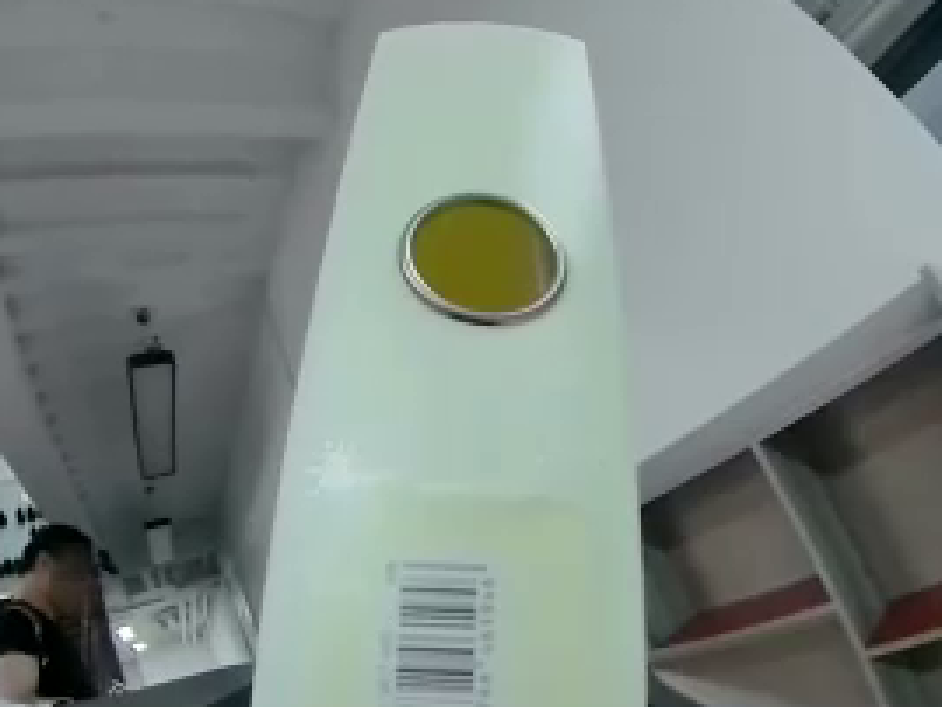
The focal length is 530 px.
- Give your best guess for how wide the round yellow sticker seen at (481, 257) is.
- Just about 3.1 cm.
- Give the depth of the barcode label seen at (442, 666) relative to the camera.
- About 7.4 cm from the camera.
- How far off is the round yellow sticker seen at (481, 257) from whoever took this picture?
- Maybe 10.0 cm.
